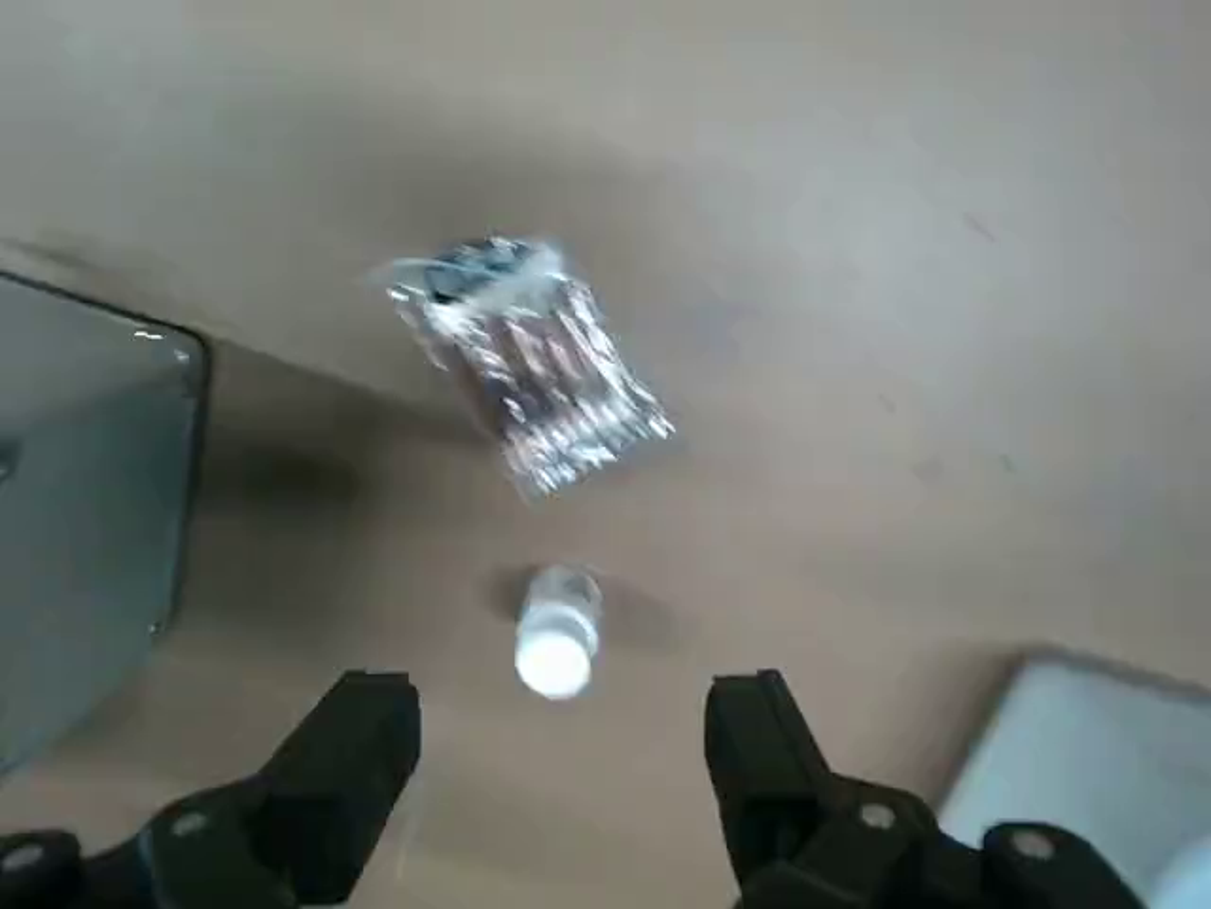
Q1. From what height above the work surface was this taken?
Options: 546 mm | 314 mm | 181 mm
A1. 314 mm

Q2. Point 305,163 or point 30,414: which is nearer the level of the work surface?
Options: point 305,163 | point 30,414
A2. point 305,163

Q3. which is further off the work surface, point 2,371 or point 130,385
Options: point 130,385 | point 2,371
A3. point 2,371

